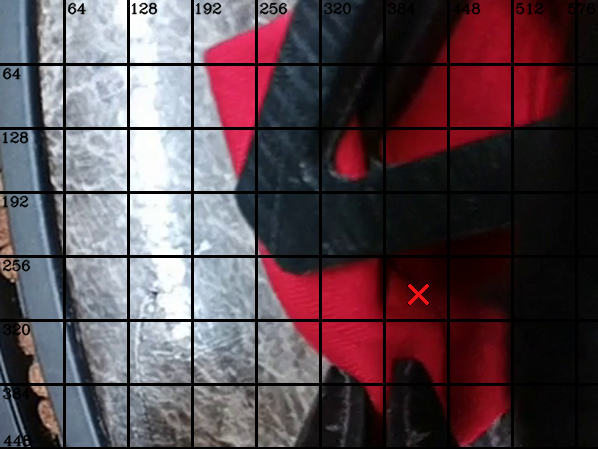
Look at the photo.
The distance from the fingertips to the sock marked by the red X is 17 millimeters.
